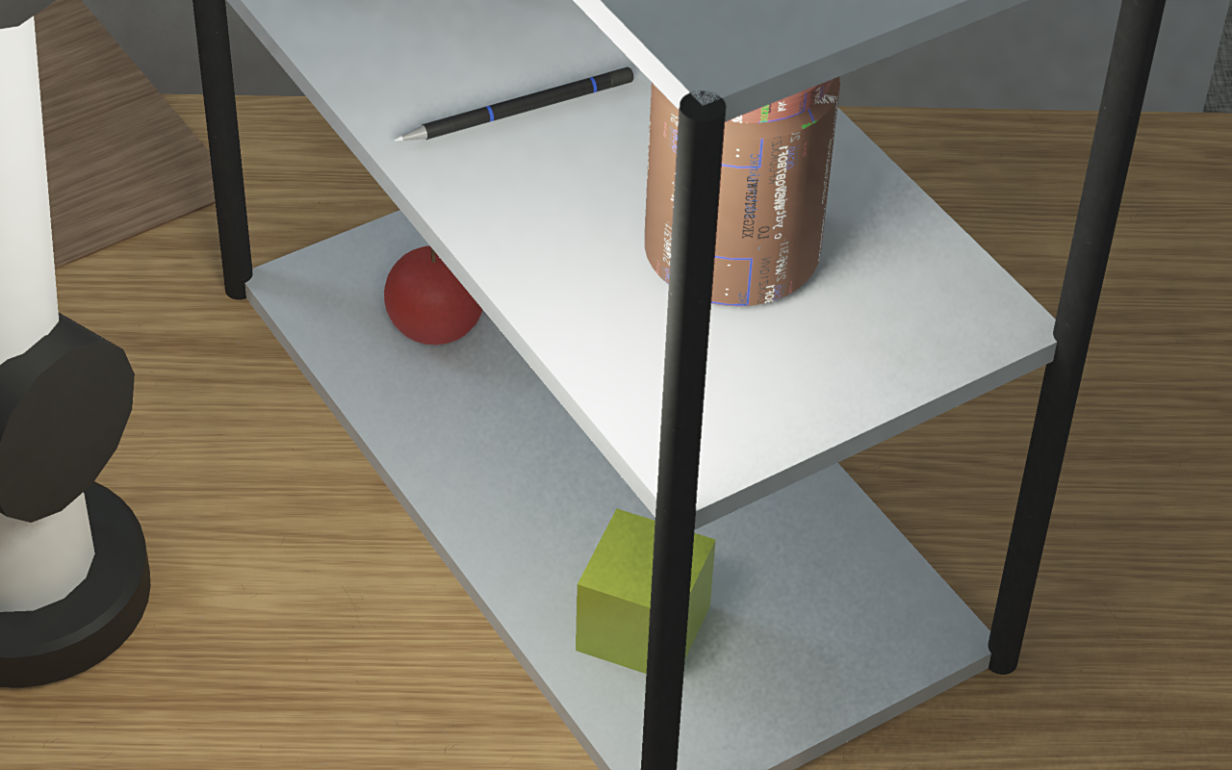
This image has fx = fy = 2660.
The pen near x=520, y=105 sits one hundred forty-one centimetres from the camera.
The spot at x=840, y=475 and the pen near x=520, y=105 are thirty-two centimetres apart.
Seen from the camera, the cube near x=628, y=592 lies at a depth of one hundred forty-four centimetres.
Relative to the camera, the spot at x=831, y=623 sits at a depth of one hundred fifty-one centimetres.
